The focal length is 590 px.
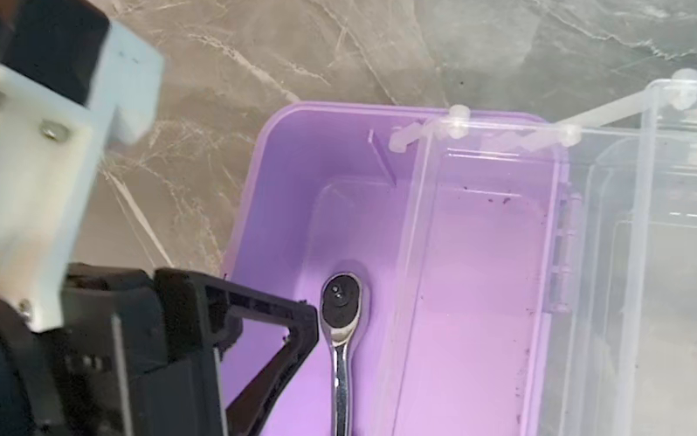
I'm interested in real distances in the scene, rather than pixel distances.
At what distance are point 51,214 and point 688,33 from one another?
34.1 centimetres

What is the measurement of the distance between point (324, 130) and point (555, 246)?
137mm

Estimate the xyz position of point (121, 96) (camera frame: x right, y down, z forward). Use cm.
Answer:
(-6.7, -3.3, 18.3)

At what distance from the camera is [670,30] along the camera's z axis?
342 mm

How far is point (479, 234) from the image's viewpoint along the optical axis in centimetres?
33.2

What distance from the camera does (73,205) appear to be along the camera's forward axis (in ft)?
0.558

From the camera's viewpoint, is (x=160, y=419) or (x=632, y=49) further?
(x=632, y=49)

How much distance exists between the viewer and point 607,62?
1.140 ft

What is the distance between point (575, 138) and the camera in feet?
0.779

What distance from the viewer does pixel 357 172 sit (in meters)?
0.362

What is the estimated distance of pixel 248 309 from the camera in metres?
0.196

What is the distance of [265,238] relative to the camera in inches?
12.55

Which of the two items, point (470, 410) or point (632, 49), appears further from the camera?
point (632, 49)

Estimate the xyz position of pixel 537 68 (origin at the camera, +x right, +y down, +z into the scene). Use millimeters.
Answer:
(116, -84, 359)

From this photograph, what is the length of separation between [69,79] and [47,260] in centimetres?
4.8

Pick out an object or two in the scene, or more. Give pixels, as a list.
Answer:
- clear tray (481, 297)

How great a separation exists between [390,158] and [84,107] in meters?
0.186
